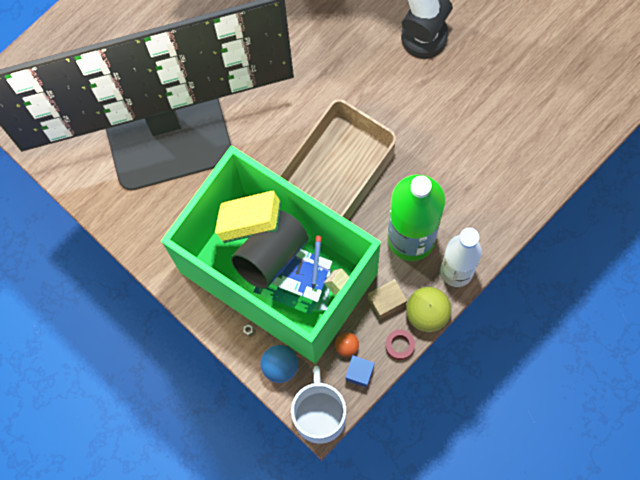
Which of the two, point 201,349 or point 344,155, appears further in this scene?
point 201,349

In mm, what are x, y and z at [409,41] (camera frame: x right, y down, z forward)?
(169, -374, 2199)

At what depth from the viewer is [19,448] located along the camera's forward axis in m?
2.650

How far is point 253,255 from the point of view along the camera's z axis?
1.907 meters

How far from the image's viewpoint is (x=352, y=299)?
79.21 inches

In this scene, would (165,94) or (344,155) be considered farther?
(344,155)

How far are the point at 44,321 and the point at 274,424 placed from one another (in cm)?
59.2

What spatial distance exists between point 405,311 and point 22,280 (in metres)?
1.079

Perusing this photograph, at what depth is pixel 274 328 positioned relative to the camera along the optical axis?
1.998 meters

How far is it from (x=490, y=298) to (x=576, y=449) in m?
0.391

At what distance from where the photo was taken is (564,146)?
7.130 ft

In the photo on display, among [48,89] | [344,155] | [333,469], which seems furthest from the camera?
[333,469]

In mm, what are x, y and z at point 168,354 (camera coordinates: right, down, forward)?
(-351, 265, 2699)

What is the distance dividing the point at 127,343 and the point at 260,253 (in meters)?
0.898

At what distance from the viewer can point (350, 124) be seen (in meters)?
2.192

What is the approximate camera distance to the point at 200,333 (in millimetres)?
2097

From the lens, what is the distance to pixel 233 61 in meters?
1.954

